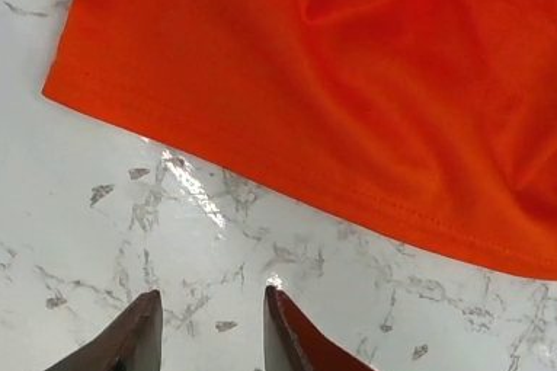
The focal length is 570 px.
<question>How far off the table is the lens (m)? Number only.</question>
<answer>0.247</answer>
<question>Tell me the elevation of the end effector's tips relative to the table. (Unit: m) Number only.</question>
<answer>0.117</answer>
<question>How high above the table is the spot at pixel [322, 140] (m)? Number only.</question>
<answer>0.015</answer>
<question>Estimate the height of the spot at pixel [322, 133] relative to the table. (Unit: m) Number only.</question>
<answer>0.017</answer>
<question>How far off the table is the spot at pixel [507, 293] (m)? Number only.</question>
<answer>0.000</answer>
